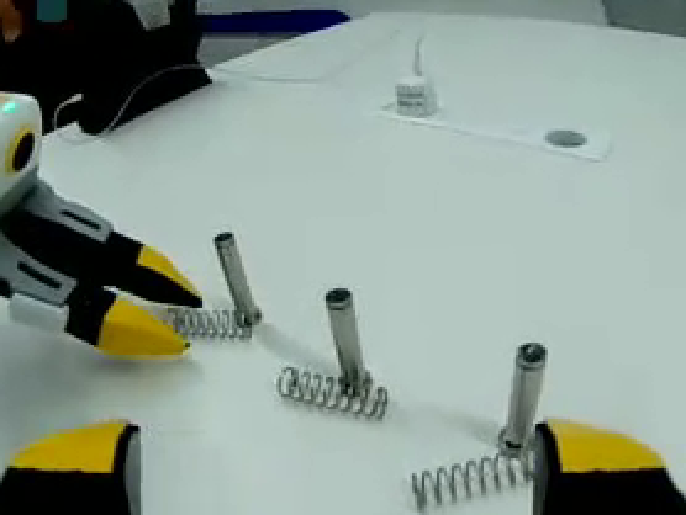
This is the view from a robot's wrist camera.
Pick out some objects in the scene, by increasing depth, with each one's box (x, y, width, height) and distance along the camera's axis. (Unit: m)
metal cylindrical pin: [498, 343, 50, 110], 0.168 m
metal spring: [410, 451, 123, 62], 0.182 m
metal cylindrical pin: [326, 288, 44, 106], 0.220 m
metal spring: [276, 367, 114, 54], 0.241 m
metal cylindrical pin: [215, 232, 47, 96], 0.290 m
metal spring: [163, 308, 89, 32], 0.295 m

